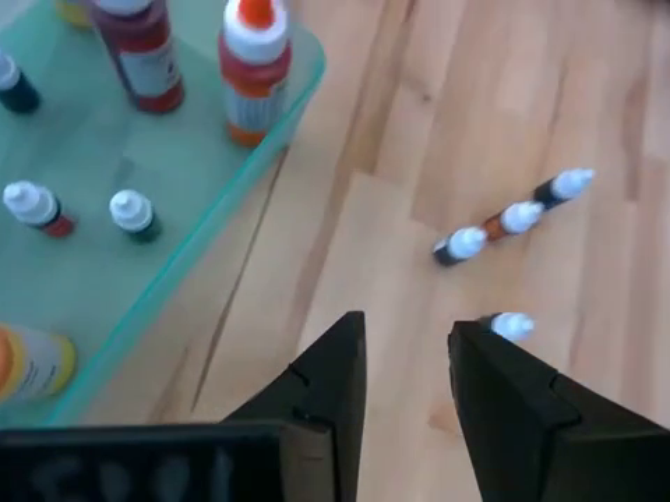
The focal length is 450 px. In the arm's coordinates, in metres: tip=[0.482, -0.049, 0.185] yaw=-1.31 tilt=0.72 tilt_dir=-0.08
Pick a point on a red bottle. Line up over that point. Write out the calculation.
Red bottle: pixel (131, 21)
Where the gripper would land: (309, 376)
Offset right in the image ≈ -0.100 m
Offset up in the image ≈ 0.146 m
Image right, in the arm's axes = (cos(yaw), sin(yaw)) = (cos(-1.31), sin(-1.31)) = (0.258, -0.966)
Image up, in the arm's axes = (-sin(yaw), cos(yaw)) = (0.966, 0.258)
Move = offset right * image right + offset up * image up = -0.100 * (0.258, -0.966) + 0.146 * (0.966, 0.258) = (0.115, 0.134) m
Goal = tip + move = (0.482, -0.049) + (0.115, 0.134) = (0.597, 0.085) m
Length of the move = sqrt(0.115^2 + 0.134^2) = 0.177 m
Lined up before the move (within 0.02 m)? 0.177 >= 0.02, so no
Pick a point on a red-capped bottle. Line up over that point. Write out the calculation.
Red-capped bottle: pixel (254, 39)
Where the gripper would land: (309, 376)
Offset right in the image ≈ -0.046 m
Offset up in the image ≈ 0.132 m
Image right, in the arm's axes = (cos(yaw), sin(yaw)) = (cos(-1.31), sin(-1.31)) = (0.258, -0.966)
Image up, in the arm's axes = (-sin(yaw), cos(yaw)) = (0.966, 0.258)
Move = offset right * image right + offset up * image up = -0.046 * (0.258, -0.966) + 0.132 * (0.966, 0.258) = (0.116, 0.078) m
Goal = tip + move = (0.482, -0.049) + (0.116, 0.078) = (0.598, 0.029) m
Length of the move = sqrt(0.116^2 + 0.078^2) = 0.140 m
Lined up before the move (within 0.02 m)? 0.140 >= 0.02, so no
